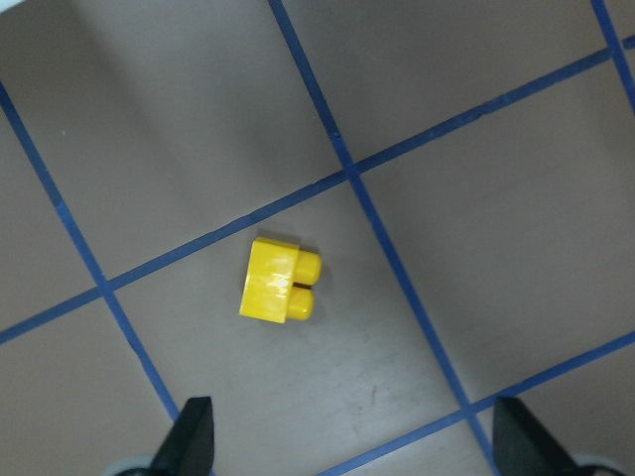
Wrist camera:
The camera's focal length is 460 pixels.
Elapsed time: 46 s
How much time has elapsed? 46 seconds
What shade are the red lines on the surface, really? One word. Blue
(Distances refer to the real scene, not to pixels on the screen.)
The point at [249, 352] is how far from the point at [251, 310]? 5.4 centimeters.
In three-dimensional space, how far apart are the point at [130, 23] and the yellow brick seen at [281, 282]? 25.1 centimeters.
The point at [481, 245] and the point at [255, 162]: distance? 21.4 centimeters.
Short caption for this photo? Toy brick on a gridded surface
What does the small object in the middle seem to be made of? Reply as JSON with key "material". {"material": "plastic"}
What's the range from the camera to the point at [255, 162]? 40.5 centimeters.
